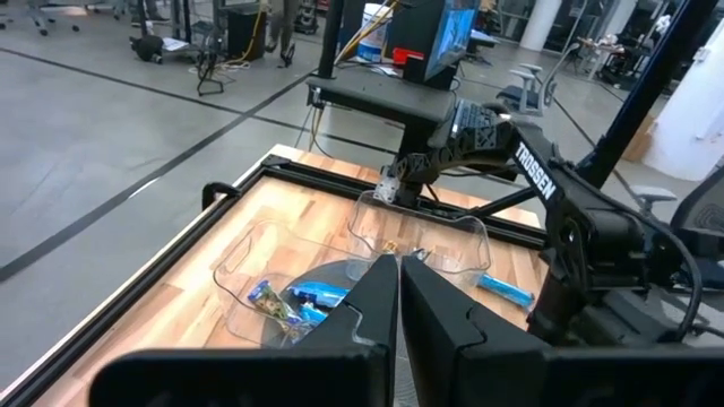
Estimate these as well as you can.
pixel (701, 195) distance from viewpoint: 1.78m
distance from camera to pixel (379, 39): 1.39m
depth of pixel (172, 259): 0.61m
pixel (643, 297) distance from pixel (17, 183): 2.74m
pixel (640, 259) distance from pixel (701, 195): 2.01m
